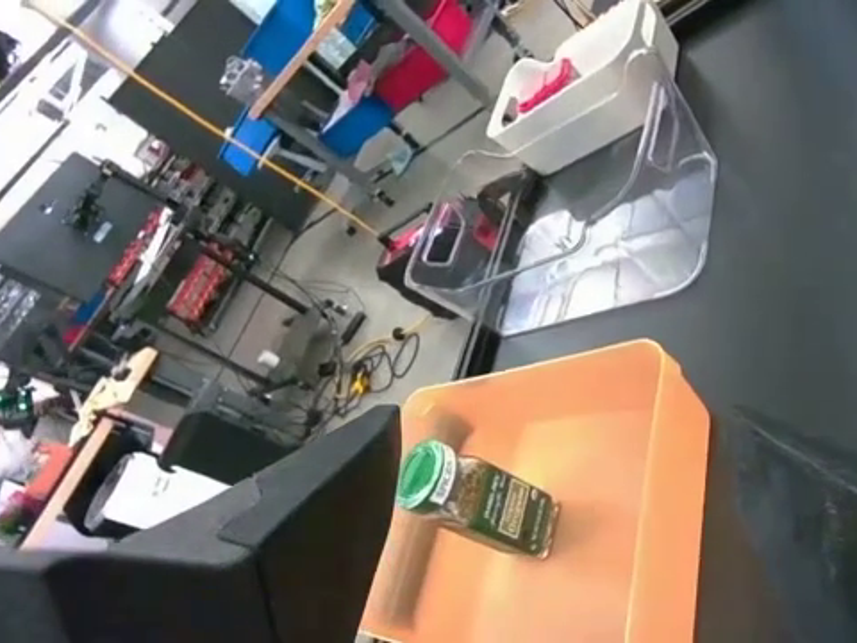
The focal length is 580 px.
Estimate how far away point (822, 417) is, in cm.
31.1
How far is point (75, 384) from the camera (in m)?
2.93
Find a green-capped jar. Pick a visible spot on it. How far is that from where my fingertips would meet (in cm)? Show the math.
Where the fingertips would meet: at (564, 428), depth ≈ 11.0 cm
Green-capped jar: at (468, 501), depth ≈ 35.3 cm
Ahead = object depth - fingertip depth = 35.3 - 11.0 = 24.3 cm
Right of the fingertips ≈ -3.6 cm
Down from the fingertips ≈ 8.7 cm
Straight-line distance = sqrt(ahead^2 + right^2 + down^2) = sqrt(24.3^2 + (-3.6)^2 + 8.7^2) = 26.1 cm
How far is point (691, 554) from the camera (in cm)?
31.1
